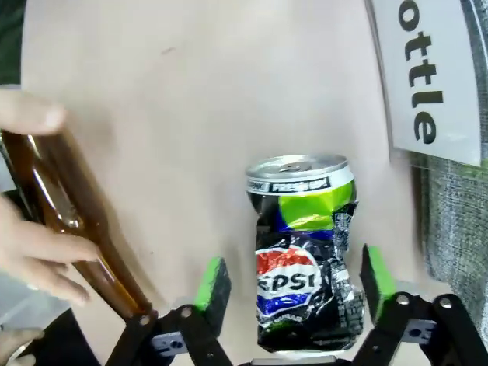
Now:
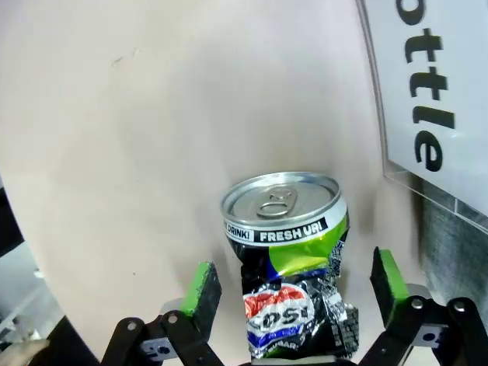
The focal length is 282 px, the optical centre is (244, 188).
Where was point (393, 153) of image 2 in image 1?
[397, 138]
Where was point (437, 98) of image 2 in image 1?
[429, 82]
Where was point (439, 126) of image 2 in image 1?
[432, 104]
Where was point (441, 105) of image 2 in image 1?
[432, 87]
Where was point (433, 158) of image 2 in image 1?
[428, 133]
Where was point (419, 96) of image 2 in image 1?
[416, 85]
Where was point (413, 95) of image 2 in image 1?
[412, 85]
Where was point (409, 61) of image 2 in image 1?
[408, 58]
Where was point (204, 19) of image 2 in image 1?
[246, 22]
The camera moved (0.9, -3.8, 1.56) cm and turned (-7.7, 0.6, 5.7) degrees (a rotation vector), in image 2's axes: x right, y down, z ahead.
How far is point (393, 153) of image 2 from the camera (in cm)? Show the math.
Match in image 1: (397, 138)
Lens distortion: too large to triangulate
Estimated depth ≈ 12.6 cm
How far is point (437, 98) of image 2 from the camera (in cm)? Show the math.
Match in image 1: (429, 82)
Lens distortion: too large to triangulate
Estimated depth ≈ 8.2 cm
